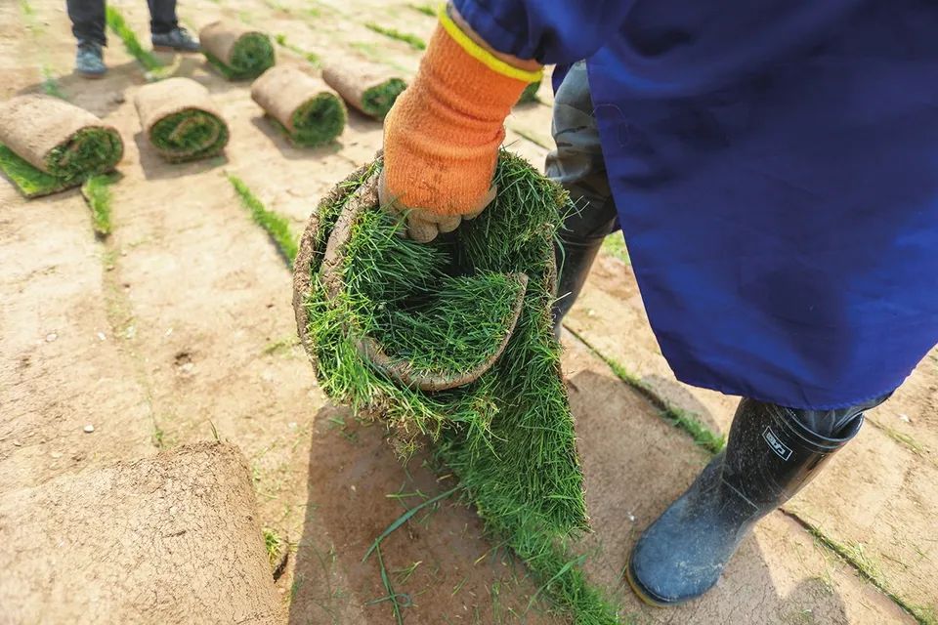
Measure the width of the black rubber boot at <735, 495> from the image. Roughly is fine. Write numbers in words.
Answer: three inches
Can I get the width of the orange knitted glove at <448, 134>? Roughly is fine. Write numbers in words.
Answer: four inches
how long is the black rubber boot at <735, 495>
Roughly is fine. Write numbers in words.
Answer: fifteen inches
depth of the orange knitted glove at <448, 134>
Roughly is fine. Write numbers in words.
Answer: twenty-six inches
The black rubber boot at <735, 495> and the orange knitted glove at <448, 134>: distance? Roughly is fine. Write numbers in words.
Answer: twenty-one inches
